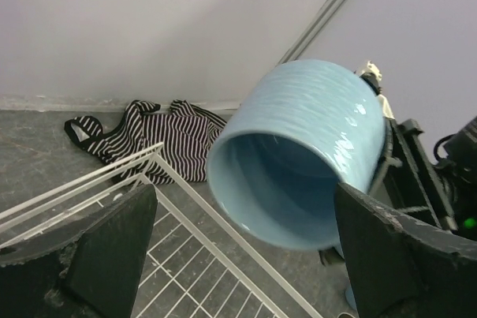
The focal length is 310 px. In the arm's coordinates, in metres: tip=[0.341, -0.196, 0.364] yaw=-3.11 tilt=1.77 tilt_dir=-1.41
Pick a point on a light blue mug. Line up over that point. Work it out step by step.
Light blue mug: at (307, 131)
Where the gripper would land: below the picture
Offset right in the picture ≈ 0.015 m
Offset up in the picture ≈ 0.020 m
Picture right, in the arm's axes = (cos(yaw), sin(yaw)) = (cos(-3.11), sin(-3.11)) = (-1.000, -0.032)
Picture up, in the arm's axes = (-sin(yaw), cos(yaw)) = (0.032, -1.000)
Move = offset right × picture right + offset up × picture up = 0.015 × (-1.000, -0.032) + 0.020 × (0.032, -1.000) = (-0.014, -0.020) m
New position = tip + move = (0.341, -0.196) + (-0.014, -0.020) = (0.327, -0.216) m
Length of the move = √((-0.014)² + (-0.020)²) = 0.024 m
Lined up before moving (within 0.02 m)? 0.024 ≥ 0.02, so no
